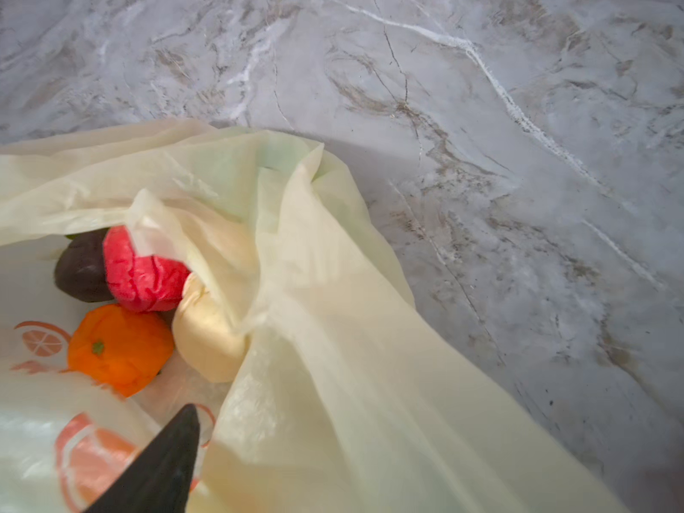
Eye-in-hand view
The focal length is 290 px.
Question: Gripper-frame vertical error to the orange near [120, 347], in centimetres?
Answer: down 5.7 cm

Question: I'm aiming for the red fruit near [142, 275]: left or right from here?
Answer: left

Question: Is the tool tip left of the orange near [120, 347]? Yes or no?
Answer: no

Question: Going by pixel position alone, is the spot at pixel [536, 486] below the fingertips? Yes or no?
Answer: yes

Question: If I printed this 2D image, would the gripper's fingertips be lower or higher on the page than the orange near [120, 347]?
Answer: lower

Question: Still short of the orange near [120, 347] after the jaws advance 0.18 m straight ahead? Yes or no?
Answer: no

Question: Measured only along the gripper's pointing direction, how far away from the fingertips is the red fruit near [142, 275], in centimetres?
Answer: ~10.9 cm

